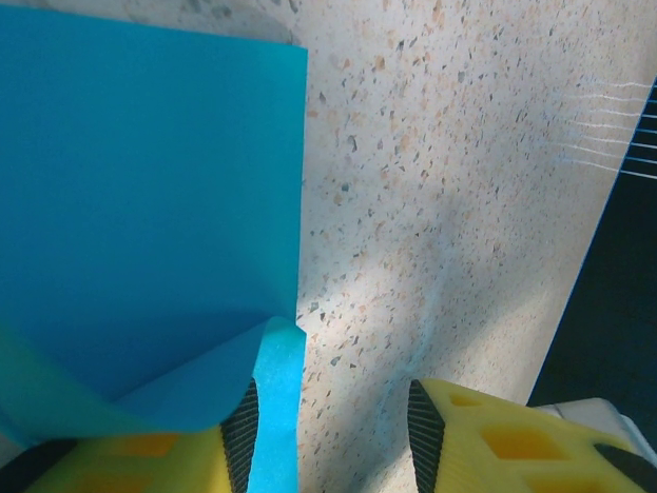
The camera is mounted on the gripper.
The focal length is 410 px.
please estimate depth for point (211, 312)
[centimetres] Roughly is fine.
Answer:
8
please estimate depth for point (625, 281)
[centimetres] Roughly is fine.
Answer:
55
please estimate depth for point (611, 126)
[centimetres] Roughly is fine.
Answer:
35
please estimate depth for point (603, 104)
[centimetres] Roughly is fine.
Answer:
29
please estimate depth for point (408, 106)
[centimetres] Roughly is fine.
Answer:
11
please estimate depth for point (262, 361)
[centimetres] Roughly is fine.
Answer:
9
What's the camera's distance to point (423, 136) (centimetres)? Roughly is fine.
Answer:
12
